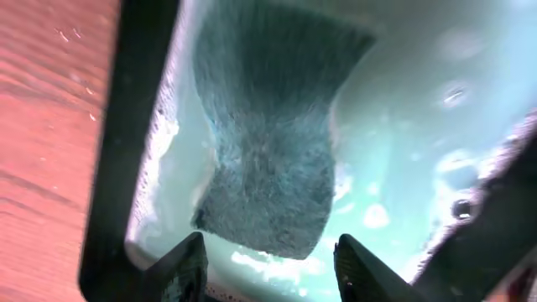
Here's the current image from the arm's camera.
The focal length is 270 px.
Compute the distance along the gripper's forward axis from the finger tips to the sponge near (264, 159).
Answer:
41 millimeters
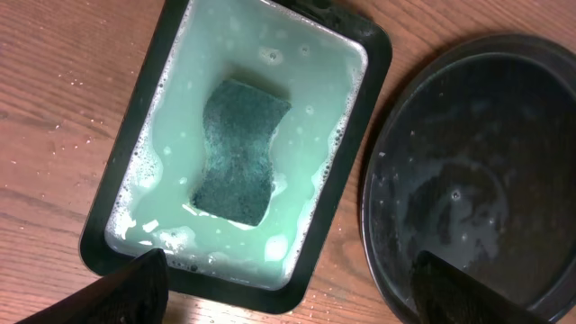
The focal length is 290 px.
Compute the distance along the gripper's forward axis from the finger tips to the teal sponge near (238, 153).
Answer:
161 millimeters
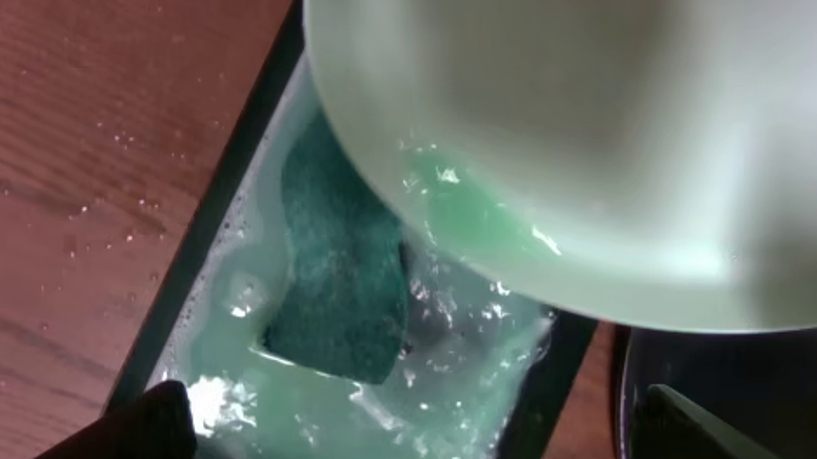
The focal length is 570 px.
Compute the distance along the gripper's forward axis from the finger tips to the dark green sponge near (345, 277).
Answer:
166 millimeters
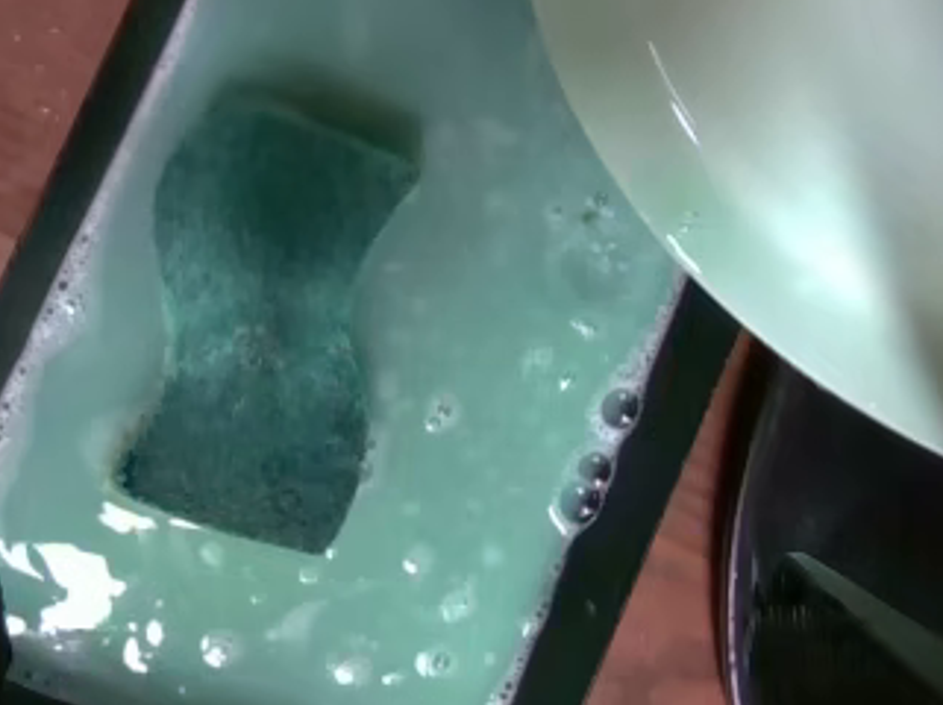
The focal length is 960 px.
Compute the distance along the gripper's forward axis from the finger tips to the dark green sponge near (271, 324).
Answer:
172 millimeters
